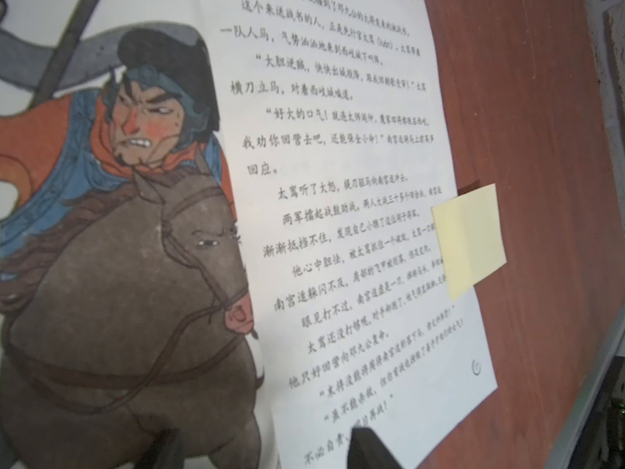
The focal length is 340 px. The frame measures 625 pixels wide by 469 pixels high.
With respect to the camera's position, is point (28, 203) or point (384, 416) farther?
point (384, 416)

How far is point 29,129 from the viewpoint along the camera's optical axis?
7.5cm

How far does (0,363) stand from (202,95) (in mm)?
86

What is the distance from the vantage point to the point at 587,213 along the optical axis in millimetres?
410

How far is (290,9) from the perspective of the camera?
13.4cm

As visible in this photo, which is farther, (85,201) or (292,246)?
(292,246)

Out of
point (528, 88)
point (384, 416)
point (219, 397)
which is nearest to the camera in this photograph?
point (219, 397)

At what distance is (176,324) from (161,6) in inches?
3.49

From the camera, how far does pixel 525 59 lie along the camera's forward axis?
319 mm

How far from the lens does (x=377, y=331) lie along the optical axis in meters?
0.154

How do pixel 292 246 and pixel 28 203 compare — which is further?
pixel 292 246

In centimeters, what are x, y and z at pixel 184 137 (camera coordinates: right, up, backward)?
(-4.0, 2.8, -9.9)

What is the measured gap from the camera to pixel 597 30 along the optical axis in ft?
1.656

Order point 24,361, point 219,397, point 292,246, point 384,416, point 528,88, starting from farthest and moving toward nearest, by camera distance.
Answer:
1. point 528,88
2. point 384,416
3. point 292,246
4. point 219,397
5. point 24,361

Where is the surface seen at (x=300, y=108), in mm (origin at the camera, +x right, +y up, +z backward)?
(-6, 46, -133)

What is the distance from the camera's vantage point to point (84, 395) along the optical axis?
0.251 ft

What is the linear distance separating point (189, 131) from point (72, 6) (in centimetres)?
4.0

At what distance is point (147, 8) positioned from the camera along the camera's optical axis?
0.094 meters

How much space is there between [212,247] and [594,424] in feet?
1.301

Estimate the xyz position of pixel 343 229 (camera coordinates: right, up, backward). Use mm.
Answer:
(12, 2, -144)

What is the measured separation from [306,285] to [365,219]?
4.4cm

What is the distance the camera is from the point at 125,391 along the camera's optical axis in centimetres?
8.2

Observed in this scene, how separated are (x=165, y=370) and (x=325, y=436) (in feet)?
0.235
